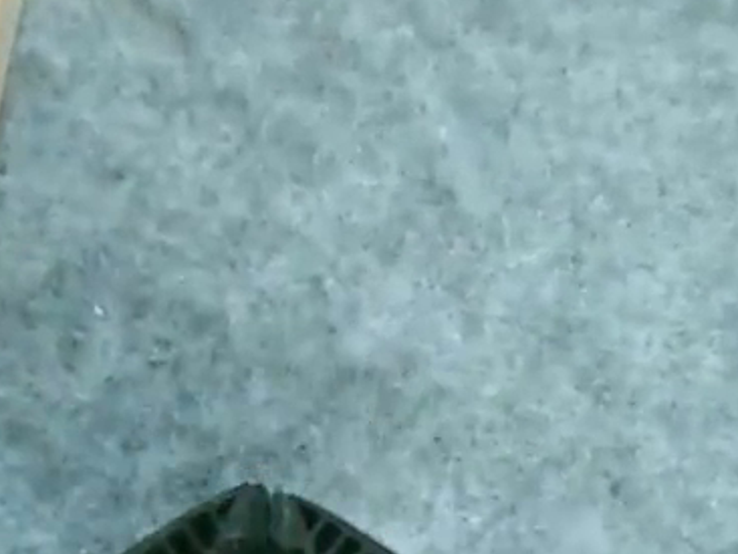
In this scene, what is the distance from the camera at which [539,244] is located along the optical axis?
0.472 feet

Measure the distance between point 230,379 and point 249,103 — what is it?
0.141 ft

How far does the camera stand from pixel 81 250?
13.4 cm

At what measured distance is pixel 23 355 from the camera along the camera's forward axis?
130mm

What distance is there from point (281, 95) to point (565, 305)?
55 millimetres

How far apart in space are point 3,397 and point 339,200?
0.189 ft

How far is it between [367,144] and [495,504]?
0.059 m

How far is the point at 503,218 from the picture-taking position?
0.144 metres

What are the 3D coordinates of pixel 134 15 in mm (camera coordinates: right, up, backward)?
(-37, 41, -144)

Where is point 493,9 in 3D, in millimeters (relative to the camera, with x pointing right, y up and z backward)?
(20, 43, -151)

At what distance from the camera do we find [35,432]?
0.128m

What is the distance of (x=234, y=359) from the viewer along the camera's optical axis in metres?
0.134

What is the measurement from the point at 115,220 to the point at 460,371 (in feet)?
0.186

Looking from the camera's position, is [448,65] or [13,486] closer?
[13,486]

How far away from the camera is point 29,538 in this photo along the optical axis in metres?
0.125

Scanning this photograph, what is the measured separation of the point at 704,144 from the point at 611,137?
0.050ft

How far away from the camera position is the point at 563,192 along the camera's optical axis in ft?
0.480

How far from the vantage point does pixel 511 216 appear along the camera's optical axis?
14.4 centimetres

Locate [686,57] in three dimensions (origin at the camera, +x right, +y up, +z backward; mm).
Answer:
(52, 36, -154)
